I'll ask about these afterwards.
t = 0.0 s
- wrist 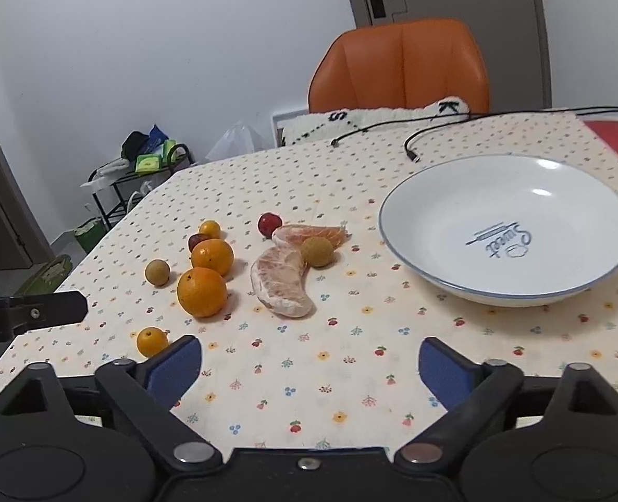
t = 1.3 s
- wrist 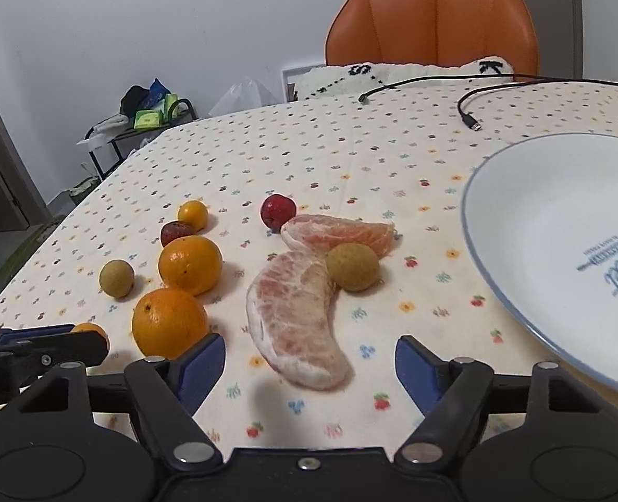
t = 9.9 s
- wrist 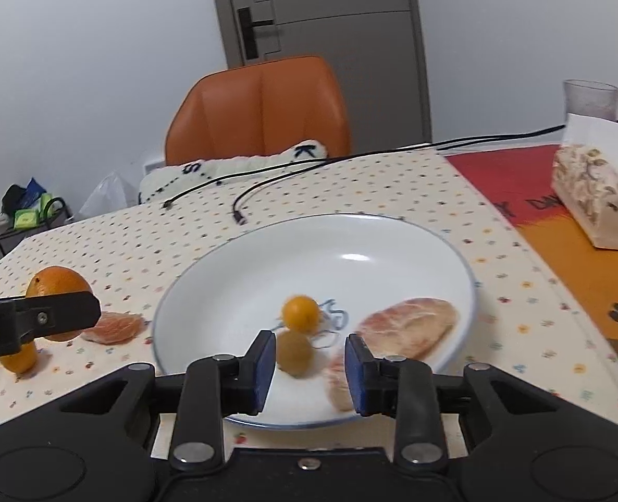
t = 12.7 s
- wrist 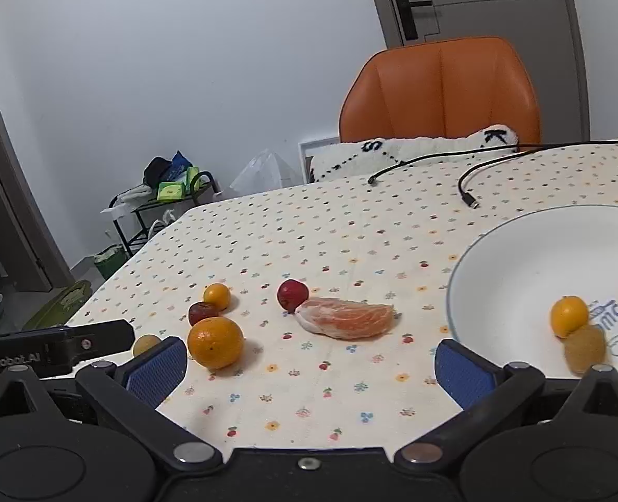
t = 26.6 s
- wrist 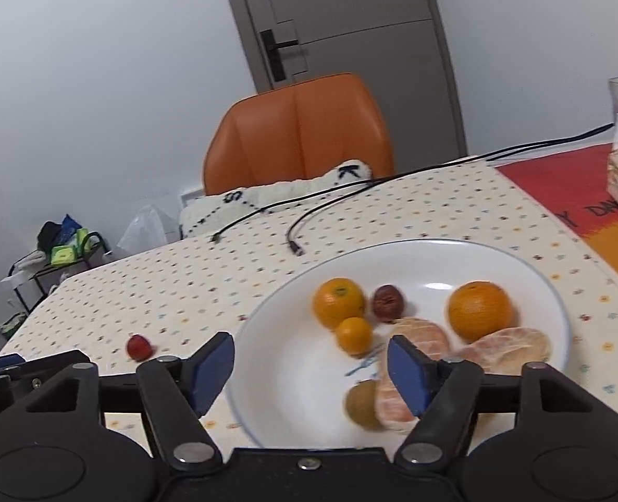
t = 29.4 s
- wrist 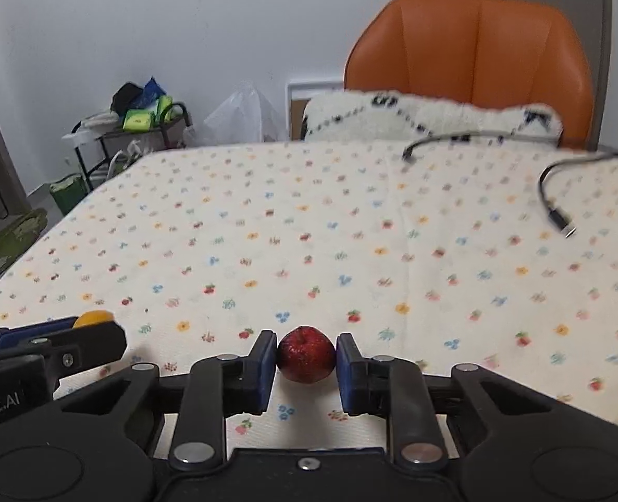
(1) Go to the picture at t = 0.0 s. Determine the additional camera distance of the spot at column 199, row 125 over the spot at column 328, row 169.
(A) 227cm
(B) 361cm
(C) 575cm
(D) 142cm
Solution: D
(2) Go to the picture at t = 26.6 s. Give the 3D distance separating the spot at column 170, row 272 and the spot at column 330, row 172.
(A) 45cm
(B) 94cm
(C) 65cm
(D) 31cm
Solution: A
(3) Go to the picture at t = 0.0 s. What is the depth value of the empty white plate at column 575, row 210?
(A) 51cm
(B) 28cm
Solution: B
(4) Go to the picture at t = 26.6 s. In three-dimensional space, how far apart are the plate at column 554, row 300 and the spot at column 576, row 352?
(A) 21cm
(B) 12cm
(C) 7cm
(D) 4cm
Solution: D
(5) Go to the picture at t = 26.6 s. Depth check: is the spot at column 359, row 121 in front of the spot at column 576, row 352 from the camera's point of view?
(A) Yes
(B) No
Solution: B
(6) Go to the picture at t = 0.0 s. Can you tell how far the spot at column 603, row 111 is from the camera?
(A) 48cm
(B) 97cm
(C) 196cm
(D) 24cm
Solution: A
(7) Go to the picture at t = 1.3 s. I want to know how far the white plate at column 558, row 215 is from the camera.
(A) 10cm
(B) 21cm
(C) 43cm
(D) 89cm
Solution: B
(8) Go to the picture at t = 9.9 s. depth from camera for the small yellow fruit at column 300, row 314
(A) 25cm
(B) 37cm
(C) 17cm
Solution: A
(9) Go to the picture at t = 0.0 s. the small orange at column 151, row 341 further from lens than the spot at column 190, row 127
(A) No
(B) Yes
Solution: A
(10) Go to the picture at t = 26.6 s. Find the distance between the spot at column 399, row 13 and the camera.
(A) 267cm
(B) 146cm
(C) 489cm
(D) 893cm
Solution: B
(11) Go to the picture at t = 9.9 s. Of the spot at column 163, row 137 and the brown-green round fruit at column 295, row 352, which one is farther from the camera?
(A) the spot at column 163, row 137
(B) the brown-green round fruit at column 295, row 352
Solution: A
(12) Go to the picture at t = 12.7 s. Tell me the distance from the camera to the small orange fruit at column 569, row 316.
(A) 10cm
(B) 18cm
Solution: B
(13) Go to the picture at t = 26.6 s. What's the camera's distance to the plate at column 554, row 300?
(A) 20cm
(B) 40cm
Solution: A
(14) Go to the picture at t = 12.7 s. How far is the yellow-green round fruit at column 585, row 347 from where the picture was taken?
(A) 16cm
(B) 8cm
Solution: A
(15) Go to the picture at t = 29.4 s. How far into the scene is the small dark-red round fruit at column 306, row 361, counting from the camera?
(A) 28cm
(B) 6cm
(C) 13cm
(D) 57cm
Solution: C
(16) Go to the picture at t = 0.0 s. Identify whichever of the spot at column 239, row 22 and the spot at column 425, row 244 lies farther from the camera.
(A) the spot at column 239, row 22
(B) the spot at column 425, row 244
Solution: A
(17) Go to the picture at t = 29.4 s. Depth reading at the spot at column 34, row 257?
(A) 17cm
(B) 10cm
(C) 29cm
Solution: C
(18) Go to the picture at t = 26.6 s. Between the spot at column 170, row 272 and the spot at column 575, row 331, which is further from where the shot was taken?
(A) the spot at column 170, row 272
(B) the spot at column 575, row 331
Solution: A
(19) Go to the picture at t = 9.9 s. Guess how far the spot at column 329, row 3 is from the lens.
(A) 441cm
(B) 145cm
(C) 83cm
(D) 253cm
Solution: B
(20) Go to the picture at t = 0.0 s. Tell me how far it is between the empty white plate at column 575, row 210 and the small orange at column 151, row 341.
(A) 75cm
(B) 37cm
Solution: B
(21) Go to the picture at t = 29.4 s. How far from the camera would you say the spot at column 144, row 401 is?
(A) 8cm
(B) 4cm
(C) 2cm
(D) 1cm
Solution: A
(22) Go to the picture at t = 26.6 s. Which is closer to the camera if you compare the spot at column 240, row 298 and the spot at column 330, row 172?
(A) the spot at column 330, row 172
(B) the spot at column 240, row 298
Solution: B
